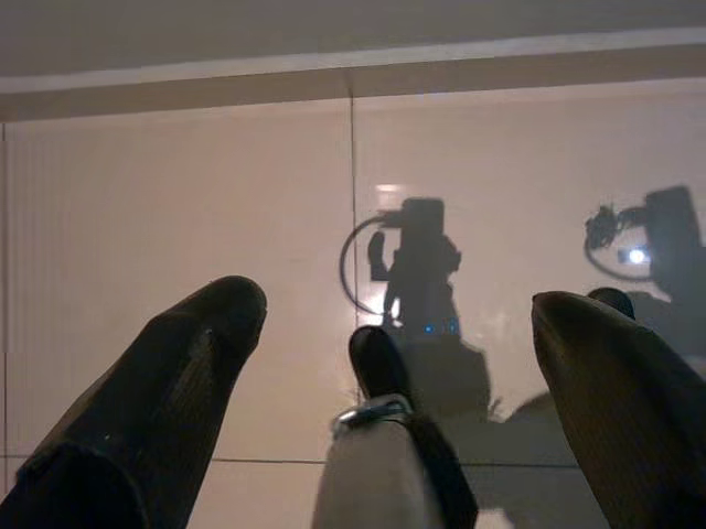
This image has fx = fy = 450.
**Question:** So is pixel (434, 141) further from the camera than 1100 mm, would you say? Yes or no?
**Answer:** no

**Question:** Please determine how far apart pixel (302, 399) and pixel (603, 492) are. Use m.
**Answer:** around 0.647 m

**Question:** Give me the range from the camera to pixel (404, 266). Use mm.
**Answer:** around 673 mm

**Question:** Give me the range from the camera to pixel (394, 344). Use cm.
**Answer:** around 67.1 cm

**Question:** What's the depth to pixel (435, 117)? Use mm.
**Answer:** around 662 mm

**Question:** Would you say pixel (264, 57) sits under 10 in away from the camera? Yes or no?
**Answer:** no

